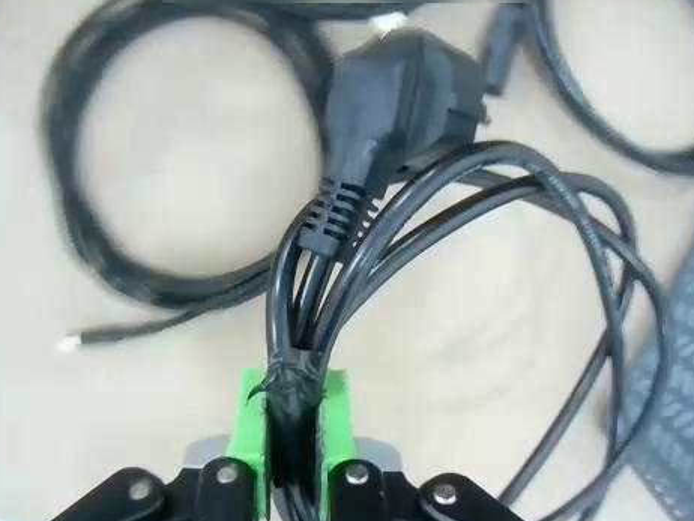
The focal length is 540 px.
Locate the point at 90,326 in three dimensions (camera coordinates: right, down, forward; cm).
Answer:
(-14.1, 3.6, 27.9)

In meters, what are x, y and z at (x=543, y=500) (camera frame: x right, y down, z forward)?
(0.128, 0.158, 0.321)

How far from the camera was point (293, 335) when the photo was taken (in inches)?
5.19

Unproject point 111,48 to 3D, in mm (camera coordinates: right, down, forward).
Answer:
(-117, -104, 241)

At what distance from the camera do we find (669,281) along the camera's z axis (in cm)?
29.6

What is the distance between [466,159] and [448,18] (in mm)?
151

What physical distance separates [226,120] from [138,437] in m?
0.186

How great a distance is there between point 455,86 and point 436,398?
7.94 inches

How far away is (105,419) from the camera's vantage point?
29.1 centimetres

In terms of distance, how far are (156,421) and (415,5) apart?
26.3 cm

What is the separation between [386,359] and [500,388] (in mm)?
70

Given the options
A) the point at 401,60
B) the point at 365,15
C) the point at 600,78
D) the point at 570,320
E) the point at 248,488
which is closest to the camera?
the point at 248,488

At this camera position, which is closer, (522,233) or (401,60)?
(401,60)

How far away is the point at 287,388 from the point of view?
0.419ft

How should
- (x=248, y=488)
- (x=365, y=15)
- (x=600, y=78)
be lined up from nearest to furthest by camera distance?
(x=248, y=488) → (x=365, y=15) → (x=600, y=78)

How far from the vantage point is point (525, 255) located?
0.937ft

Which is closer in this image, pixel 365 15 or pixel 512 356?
pixel 365 15

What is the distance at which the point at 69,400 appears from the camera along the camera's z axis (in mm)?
287

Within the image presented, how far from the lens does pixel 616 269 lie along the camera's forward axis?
11.39 inches

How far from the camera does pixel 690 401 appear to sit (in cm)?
24.0

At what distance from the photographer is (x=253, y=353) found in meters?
0.287

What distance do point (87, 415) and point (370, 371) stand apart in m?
0.168

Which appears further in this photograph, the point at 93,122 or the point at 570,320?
the point at 570,320
